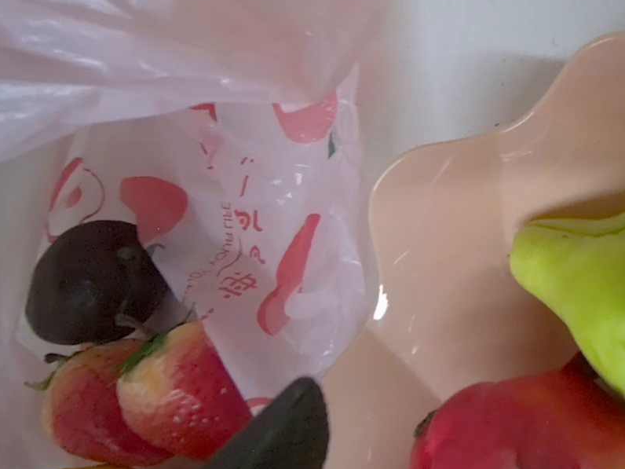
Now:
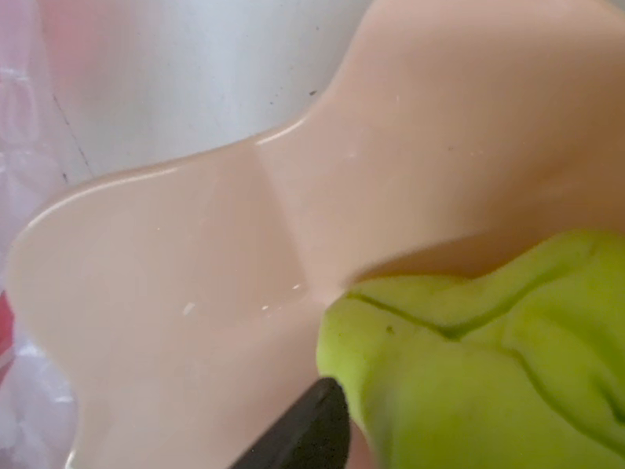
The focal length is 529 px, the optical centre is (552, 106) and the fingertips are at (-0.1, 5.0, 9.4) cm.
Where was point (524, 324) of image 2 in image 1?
out of view
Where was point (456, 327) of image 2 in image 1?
[605, 233]
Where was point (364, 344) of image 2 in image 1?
[548, 243]
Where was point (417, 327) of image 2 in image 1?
[581, 235]
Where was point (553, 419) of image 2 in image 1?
out of view
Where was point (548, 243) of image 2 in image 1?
out of view
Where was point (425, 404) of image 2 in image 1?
[595, 258]
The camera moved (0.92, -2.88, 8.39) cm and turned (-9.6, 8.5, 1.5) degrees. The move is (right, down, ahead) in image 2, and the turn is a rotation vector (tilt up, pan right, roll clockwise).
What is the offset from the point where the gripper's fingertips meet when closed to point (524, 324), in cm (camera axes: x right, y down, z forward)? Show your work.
Match in image 1: out of view, so can't triangulate
Estimated depth ≈ 8.9 cm
Right of the camera ≈ -0.5 cm
Down from the camera ≈ 3.4 cm
Offset = (right, down, depth) - fingertips = (-0.5, 3.4, 8.9) - (-0.1, 5.0, 9.4) = (-0.4, -1.6, -0.5) cm
Between the fingers? maybe
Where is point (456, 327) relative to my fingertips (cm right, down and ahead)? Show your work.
Match in image 1: (605, 233)
Lens distortion: small
Corrected for the turn = (605, 233) rotated by (9.6, -8.5, -1.5) degrees = (528, 141)
Parallax in y = 141 - 327 = -186 px
Pixels from centre = 141 - 106 = 35 px
Depth = (focal length * move down - pixels from centre * move ahead) / parallax = (529 * (-2.88) - 35 * 8.39) / (-186) = (-1523.52 - 293.65) / (-186) = -1817.17 / (-186) = 9.8 cm
Right of the camera ≈ -1.8 cm
Down from the camera ≈ 3.8 cm
Offset = (right, down, depth) - fingertips = (-1.8, 3.8, 9.8) - (-0.1, 5.0, 9.4) = (-1.7, -1.2, 0.4) cm
Between the fingers? maybe
